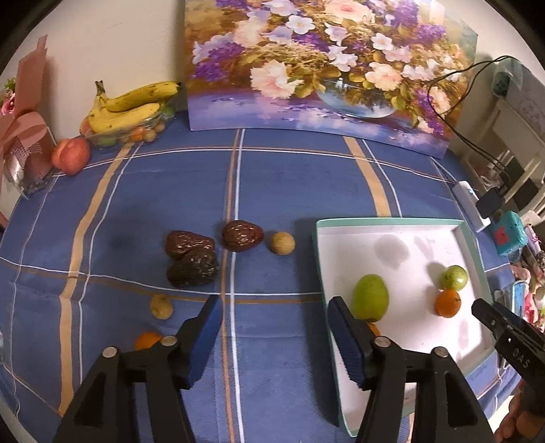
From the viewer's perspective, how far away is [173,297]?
7.75 inches

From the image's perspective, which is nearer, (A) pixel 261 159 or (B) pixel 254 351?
(B) pixel 254 351

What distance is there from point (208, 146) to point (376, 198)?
0.898ft

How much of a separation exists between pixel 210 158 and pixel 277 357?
0.28 meters

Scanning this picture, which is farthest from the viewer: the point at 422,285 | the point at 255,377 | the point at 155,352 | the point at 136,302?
the point at 422,285

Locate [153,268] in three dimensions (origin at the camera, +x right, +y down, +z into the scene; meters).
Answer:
(-0.134, 0.051, 0.211)

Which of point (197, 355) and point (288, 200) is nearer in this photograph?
point (197, 355)

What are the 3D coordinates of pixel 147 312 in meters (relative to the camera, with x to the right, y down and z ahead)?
(-0.133, 0.093, 0.183)

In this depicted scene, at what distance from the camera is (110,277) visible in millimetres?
197

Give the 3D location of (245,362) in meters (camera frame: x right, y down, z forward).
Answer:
(-0.026, 0.131, 0.169)

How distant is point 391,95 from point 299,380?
473 millimetres

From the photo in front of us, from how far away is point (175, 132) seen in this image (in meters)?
0.36

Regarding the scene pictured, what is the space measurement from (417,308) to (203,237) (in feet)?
0.88

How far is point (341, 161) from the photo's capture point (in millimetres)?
330

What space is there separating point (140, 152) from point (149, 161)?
4.4 centimetres

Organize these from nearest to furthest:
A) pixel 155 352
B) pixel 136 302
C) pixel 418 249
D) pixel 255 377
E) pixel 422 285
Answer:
pixel 155 352, pixel 255 377, pixel 136 302, pixel 422 285, pixel 418 249

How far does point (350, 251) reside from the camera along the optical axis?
242 millimetres

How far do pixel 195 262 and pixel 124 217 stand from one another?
14.8cm

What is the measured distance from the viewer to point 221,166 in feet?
0.99

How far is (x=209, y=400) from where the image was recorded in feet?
0.47

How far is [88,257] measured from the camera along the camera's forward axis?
0.672ft

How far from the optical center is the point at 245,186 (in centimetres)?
28.1
